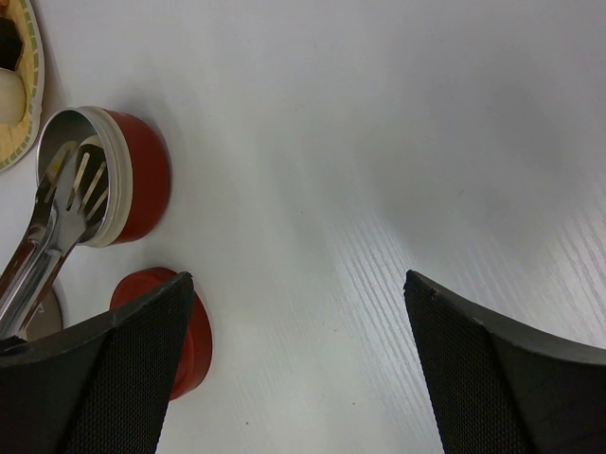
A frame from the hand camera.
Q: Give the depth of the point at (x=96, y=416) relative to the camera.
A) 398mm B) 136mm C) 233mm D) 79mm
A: D)
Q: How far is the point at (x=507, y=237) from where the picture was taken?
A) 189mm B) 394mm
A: A)
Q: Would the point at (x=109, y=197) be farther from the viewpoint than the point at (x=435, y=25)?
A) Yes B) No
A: A)
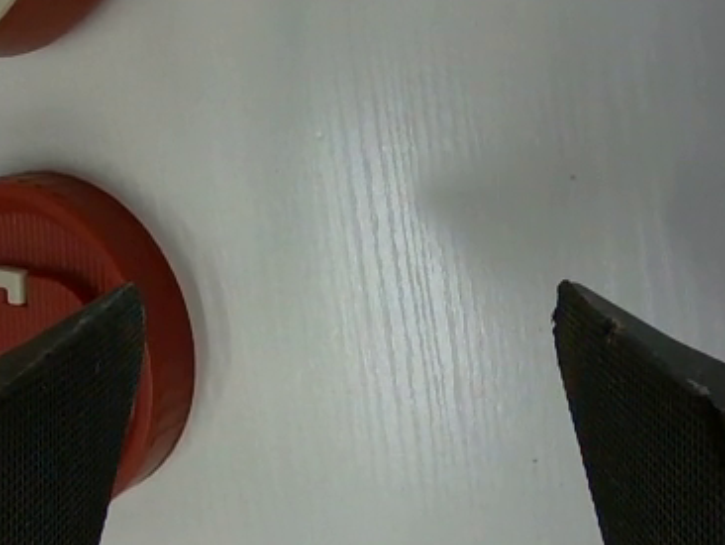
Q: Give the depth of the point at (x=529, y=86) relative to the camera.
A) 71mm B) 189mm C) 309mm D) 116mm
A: B)
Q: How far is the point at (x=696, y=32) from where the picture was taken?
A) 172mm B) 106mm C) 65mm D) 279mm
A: A)
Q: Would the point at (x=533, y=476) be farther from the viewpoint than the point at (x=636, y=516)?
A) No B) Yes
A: B)
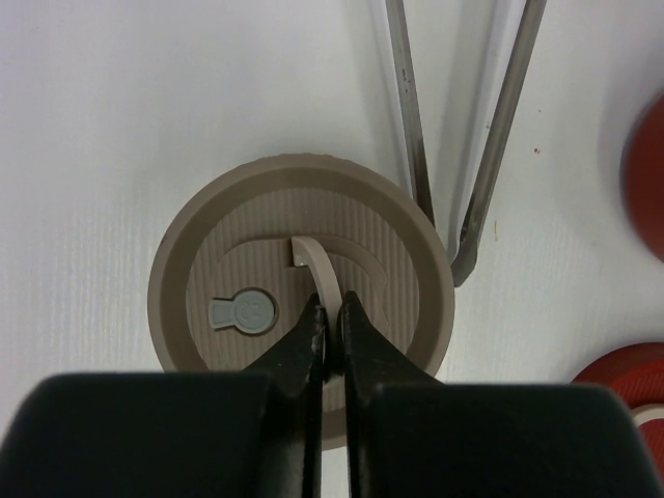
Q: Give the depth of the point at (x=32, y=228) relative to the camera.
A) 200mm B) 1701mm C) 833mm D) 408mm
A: A)
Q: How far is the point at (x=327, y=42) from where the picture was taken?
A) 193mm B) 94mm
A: A)
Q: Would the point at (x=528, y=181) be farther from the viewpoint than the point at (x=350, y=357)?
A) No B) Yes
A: B)
